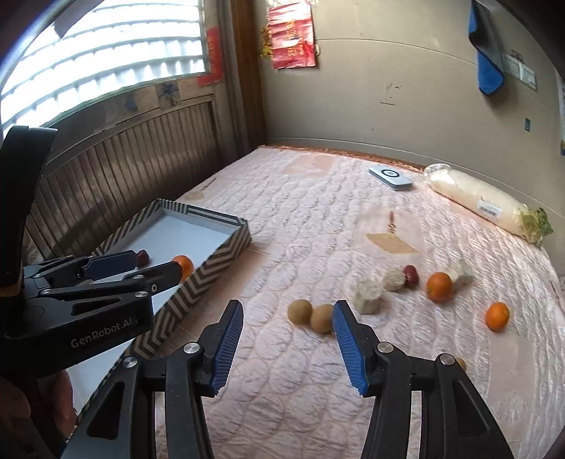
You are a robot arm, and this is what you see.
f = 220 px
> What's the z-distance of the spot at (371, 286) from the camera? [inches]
Approximately 8.0in
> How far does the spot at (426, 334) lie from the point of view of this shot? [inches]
Approximately 6.7in
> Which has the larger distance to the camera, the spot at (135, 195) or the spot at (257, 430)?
The spot at (135, 195)
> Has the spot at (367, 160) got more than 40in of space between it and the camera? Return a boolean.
False
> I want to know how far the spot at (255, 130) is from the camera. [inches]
Approximately 28.7in
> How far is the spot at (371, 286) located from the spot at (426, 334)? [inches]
Approximately 3.1in
